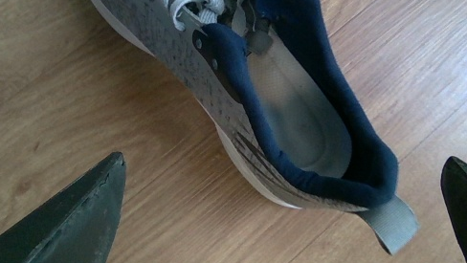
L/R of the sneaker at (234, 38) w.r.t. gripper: left
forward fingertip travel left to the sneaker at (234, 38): 0.08 m
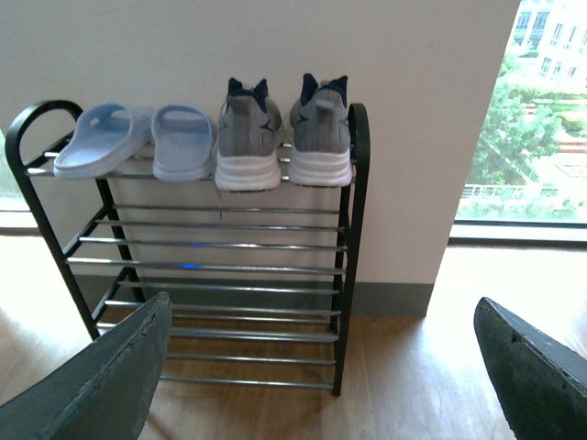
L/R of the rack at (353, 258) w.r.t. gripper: right
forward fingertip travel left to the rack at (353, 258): 0.34 m
